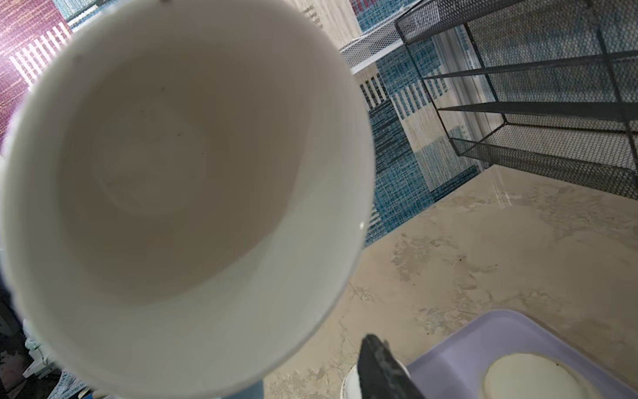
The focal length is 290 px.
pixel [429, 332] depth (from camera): 46.3 cm.
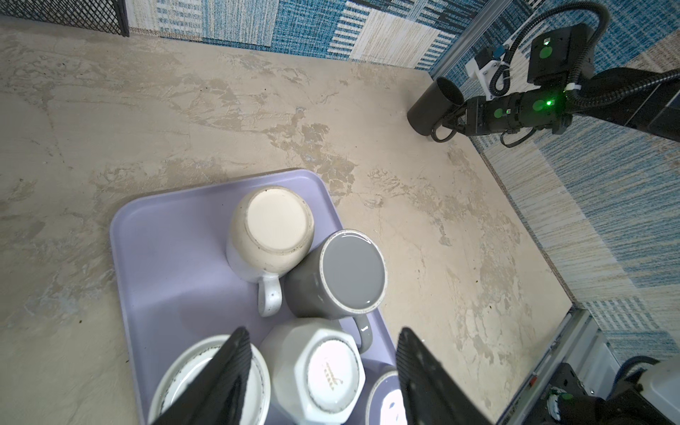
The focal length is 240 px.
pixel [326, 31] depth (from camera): 52.5 cm.
